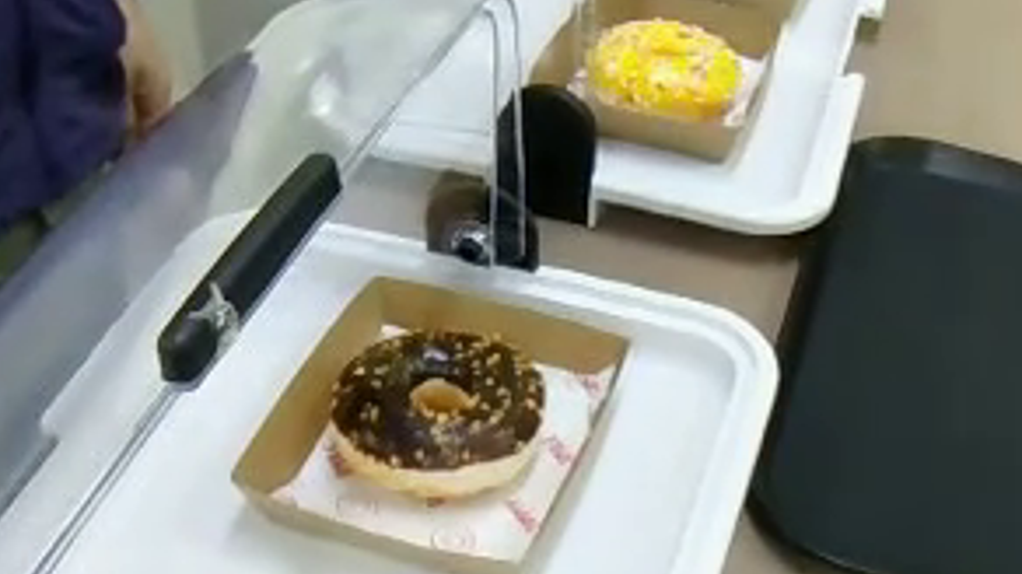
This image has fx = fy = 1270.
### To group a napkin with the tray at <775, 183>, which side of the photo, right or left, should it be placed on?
right

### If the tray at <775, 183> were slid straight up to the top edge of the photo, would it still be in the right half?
yes

